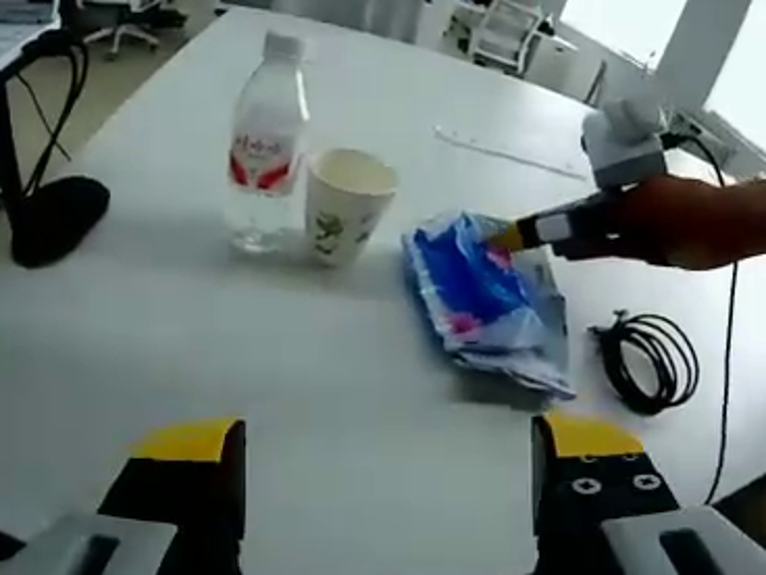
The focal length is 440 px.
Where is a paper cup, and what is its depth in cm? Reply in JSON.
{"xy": [344, 205], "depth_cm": 32.0}
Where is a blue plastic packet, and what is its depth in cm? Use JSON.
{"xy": [486, 301], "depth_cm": 33.7}
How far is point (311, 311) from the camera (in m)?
0.32
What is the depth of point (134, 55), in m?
2.39
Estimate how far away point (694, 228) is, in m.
0.27
